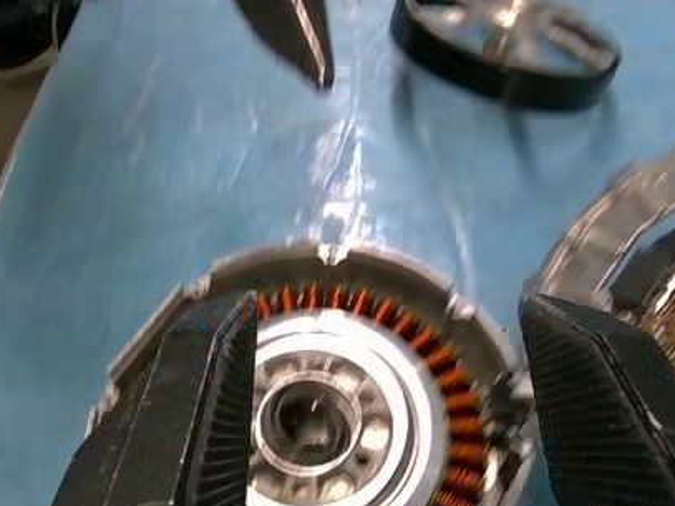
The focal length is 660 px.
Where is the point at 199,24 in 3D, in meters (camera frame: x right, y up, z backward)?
(-0.057, 0.095, -0.268)

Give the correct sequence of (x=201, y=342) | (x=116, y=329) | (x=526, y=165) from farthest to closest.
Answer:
(x=526, y=165), (x=116, y=329), (x=201, y=342)

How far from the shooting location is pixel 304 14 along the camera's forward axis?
0.453ft

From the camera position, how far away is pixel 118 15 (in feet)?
0.895

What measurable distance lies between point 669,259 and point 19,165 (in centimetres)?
20.0

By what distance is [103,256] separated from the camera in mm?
197

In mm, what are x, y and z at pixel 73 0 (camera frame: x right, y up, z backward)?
(-70, 67, -169)

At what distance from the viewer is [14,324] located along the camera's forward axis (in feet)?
0.598

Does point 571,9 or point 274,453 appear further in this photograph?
point 571,9

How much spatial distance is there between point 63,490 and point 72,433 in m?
0.109

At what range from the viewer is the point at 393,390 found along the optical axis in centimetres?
14.5

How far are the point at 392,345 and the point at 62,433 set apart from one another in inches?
3.40

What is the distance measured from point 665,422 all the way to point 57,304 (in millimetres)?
165

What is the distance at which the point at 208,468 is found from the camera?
66mm

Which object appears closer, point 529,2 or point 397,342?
point 397,342

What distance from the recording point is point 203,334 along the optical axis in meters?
0.082

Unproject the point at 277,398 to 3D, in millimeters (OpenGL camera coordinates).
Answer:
(-13, -33, -147)

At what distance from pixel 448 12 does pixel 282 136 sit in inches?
2.93

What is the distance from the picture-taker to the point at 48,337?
0.589ft

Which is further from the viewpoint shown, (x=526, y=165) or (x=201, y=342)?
(x=526, y=165)

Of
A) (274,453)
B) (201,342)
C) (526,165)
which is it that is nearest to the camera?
(201,342)

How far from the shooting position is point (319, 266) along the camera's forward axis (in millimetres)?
166

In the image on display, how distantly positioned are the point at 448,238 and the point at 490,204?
2.0 centimetres
